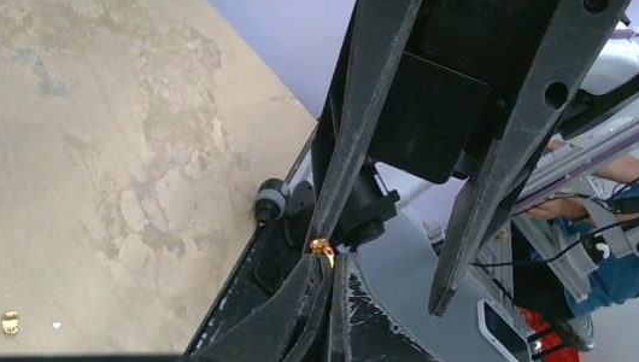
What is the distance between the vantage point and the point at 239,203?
614 mm

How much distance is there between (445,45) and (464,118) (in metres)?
0.03

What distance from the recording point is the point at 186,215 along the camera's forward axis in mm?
547

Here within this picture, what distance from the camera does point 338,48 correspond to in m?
0.81

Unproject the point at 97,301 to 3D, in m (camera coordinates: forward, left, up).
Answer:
(0.430, 0.178, -0.096)

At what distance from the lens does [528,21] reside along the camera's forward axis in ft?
0.60

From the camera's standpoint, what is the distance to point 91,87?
54.0cm

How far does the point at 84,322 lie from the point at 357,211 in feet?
0.86

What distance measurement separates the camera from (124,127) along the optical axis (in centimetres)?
54.6

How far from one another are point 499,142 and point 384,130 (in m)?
0.06

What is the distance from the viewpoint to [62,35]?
0.55 metres

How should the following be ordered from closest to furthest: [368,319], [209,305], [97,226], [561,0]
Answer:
[368,319] → [561,0] → [97,226] → [209,305]

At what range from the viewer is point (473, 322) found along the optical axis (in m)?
0.88

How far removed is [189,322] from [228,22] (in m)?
0.52

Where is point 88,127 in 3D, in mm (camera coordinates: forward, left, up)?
(514, 220, 52)

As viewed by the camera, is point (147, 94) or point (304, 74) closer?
point (147, 94)

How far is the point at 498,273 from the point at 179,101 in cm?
75.9

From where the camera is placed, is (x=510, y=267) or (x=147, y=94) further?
(x=510, y=267)

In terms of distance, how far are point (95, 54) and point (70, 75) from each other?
0.05 meters

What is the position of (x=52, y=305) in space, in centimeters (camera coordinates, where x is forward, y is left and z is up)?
(40.4, 20.0, -9.4)

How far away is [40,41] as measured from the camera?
20.57 inches

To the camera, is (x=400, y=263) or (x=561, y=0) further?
(x=400, y=263)

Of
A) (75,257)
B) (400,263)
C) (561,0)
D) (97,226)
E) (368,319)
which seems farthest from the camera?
(400,263)
